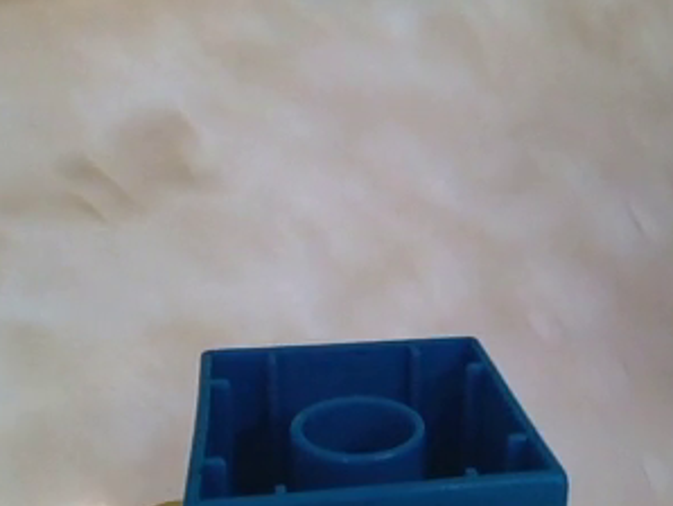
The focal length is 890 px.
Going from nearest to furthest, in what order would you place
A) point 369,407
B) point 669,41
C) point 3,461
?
point 369,407
point 3,461
point 669,41

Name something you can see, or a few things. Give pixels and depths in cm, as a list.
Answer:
- blue lego (371, 457): 8.2 cm

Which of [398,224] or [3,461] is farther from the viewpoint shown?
[398,224]

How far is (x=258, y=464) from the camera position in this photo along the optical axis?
0.10 meters

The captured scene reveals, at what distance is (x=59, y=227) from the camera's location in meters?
0.25

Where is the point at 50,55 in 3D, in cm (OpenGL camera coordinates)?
(-8.3, 5.8, -26.2)

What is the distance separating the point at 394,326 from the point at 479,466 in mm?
168

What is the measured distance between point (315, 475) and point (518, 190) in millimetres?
208

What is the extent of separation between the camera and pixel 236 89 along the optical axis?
26.9cm

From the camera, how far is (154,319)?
0.818 ft

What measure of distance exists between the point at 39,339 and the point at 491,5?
6.93 inches

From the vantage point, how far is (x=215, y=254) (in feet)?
0.84

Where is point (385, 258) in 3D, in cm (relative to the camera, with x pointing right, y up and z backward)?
(1.5, -0.2, -26.5)

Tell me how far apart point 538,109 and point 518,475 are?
0.751 feet

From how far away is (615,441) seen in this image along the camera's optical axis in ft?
0.87

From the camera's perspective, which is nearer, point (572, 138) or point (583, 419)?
point (583, 419)

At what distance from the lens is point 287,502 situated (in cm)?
7.1

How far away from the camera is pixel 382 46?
11.10 inches
